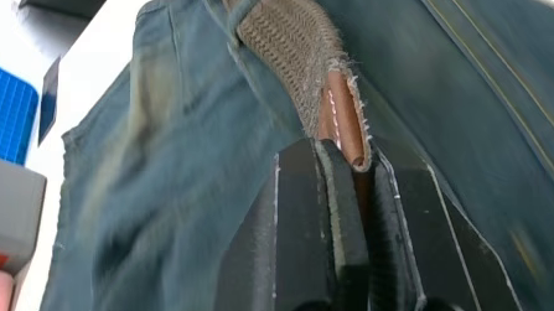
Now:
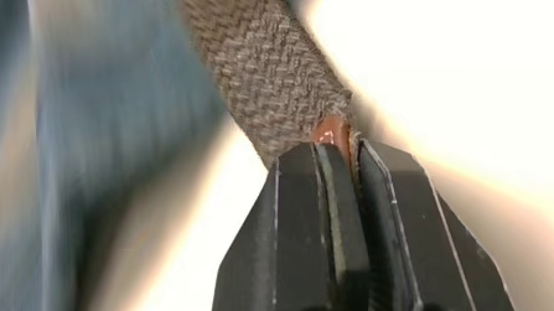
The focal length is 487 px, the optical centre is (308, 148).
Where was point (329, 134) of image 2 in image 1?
moved
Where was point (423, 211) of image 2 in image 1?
on the gripper
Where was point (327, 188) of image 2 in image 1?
on the gripper
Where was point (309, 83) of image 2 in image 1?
moved
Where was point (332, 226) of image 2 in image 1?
on the gripper
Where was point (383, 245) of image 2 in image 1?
on the gripper
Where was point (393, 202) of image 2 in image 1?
on the gripper
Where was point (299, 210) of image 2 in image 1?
on the gripper
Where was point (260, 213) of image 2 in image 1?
on the gripper
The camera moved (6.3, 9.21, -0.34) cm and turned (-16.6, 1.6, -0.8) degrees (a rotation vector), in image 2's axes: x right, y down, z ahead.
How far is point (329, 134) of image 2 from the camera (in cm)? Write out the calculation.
Same point in image 1: it moved, so can't triangulate
Depth ≈ 10.5 cm
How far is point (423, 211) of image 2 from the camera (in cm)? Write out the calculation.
Same point in image 1: it moves with the camera, so can't triangulate
Depth ≈ 6.7 cm
